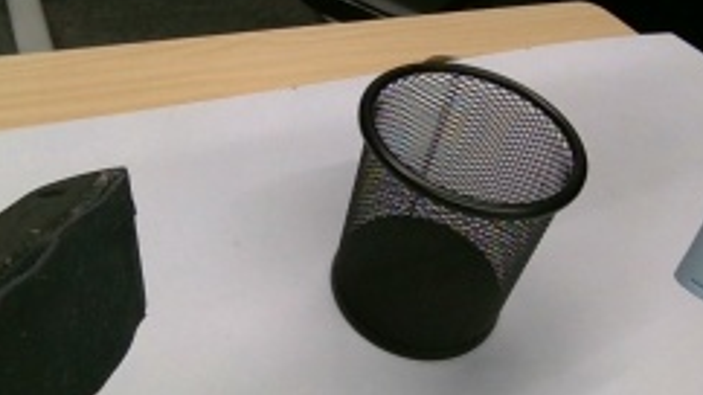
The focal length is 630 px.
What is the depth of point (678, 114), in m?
0.49
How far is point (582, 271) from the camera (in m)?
0.34
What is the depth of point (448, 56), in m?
0.51
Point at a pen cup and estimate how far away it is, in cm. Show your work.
Position in the image: (474, 158)
Opposite edges: (435, 358), (485, 69)
Size in the image = √((485 − 435)² + (358 − 69)²) = 293 px
Real size ≈ 12.8 cm
Distance from the camera = focal length × real size ÷ size in the image = 630 × 12.8 ÷ 293 = 27.5 cm
